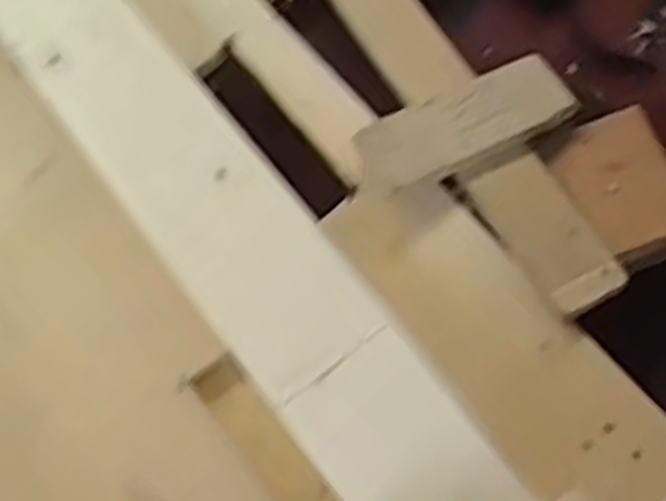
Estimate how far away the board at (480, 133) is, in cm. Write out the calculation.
Edges: (362, 176), (568, 87)
True size ≈ 14.8 cm
Size in pixels = sqrt((568 - 362)^2 + (176 - 87)^2) = 224 px
Focal length ≈ 990 px
Depth = focal length * true size / size in pixels = 990 * 14.8 / 224 = 65.4 cm
